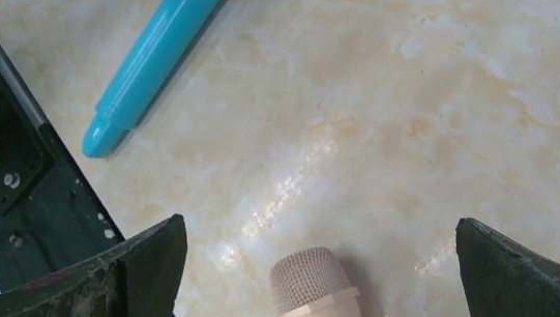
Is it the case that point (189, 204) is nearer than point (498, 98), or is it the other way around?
point (498, 98)

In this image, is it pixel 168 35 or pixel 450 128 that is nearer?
pixel 450 128

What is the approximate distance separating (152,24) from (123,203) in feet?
0.47

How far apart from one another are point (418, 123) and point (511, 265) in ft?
0.60

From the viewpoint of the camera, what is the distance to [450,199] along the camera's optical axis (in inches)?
9.93

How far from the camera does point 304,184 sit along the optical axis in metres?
0.30

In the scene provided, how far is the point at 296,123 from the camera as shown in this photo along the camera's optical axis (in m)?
0.31

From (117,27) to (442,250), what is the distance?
34.8 centimetres

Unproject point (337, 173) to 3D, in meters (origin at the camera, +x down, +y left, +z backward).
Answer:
(0.010, -0.038, -0.290)

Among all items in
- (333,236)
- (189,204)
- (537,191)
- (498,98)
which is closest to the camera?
(537,191)

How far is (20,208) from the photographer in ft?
1.38

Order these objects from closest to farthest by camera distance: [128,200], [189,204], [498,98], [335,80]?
[498,98] → [335,80] → [189,204] → [128,200]

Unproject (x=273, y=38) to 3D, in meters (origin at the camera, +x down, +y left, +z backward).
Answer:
(-0.090, 0.004, -0.342)

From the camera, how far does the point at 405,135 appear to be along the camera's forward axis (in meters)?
0.28

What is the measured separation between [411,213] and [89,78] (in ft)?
1.05

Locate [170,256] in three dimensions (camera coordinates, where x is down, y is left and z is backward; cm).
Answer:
(2.9, 3.2, -13.7)

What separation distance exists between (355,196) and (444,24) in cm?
12.5

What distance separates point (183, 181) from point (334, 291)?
0.532 ft

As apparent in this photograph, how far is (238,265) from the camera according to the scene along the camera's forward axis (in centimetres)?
30.9

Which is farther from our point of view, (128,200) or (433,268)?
(128,200)

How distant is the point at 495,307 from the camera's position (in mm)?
107

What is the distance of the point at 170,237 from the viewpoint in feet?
0.45

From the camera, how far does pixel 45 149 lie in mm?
425
